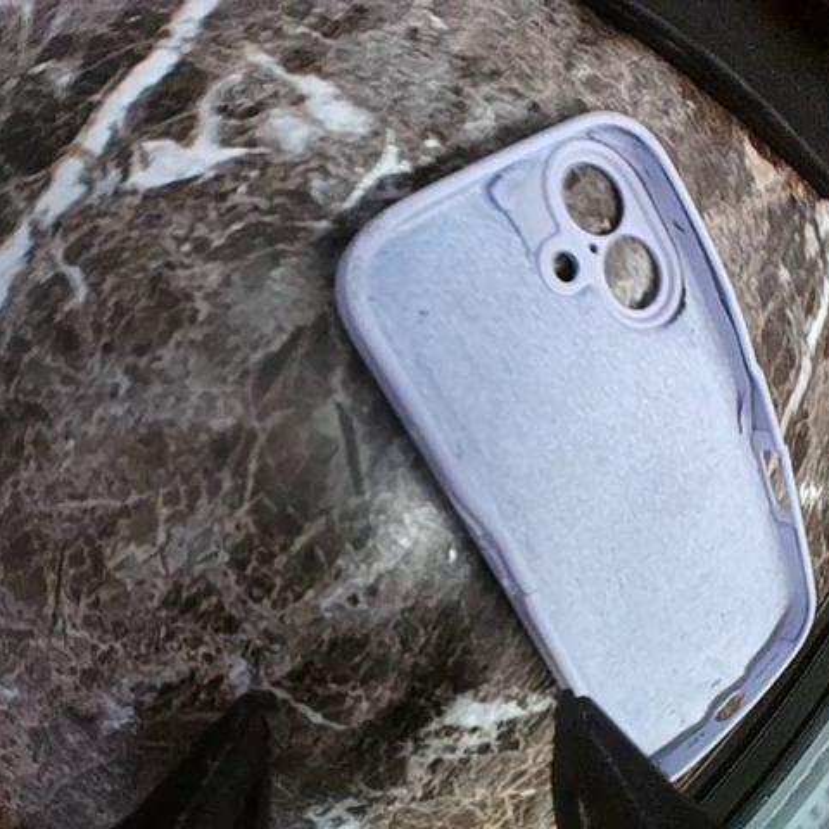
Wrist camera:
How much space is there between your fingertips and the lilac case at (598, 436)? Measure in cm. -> Roughly 6.6 cm.
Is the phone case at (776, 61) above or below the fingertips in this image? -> In the image, the phone case at (776, 61) is above the fingertips.
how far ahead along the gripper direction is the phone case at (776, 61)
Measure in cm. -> Something like 9.1 cm.
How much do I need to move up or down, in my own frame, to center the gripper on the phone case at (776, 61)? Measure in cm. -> 12.9 cm up.
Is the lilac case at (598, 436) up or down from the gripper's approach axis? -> Go up.
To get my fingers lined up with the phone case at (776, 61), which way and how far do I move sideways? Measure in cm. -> 10.4 cm to the right, approximately.
